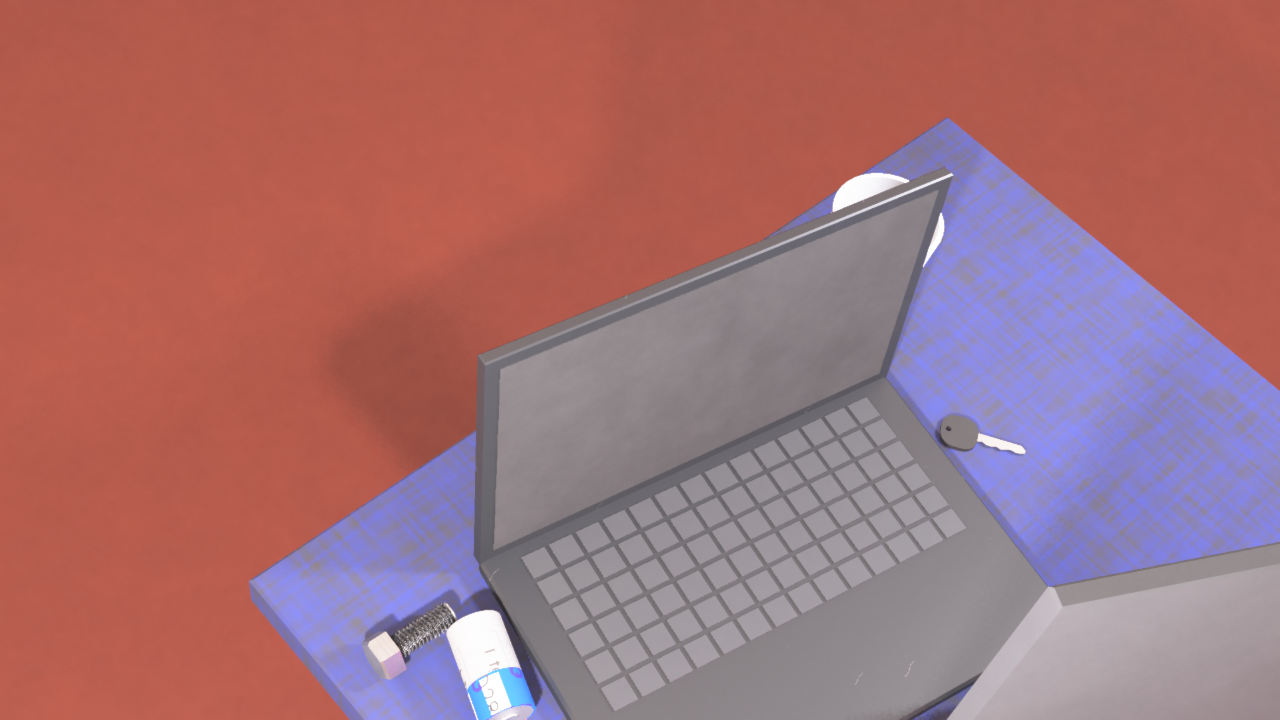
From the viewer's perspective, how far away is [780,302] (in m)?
0.936

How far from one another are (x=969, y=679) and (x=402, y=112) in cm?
128.2

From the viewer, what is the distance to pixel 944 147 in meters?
1.233

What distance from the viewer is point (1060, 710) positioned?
1.734 feet

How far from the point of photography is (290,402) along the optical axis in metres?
1.767

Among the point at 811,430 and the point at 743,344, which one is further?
the point at 811,430

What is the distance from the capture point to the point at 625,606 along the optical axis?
3.148 ft

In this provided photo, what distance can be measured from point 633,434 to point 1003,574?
0.839ft

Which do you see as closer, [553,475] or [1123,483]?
[553,475]

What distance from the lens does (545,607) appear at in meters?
0.953

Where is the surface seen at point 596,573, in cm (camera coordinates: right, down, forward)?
(-2.6, 12.9, 97.0)

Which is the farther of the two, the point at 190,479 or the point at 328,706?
the point at 190,479

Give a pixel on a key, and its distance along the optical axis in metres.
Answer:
[970, 435], 1.078 metres

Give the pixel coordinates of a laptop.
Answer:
(742, 492)

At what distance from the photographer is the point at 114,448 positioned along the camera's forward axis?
5.594ft

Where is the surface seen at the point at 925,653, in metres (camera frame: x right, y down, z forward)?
(0.172, 0.177, 0.971)

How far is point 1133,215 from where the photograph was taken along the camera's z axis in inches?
82.99

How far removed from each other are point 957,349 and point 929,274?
0.066 m

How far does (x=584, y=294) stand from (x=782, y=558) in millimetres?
949
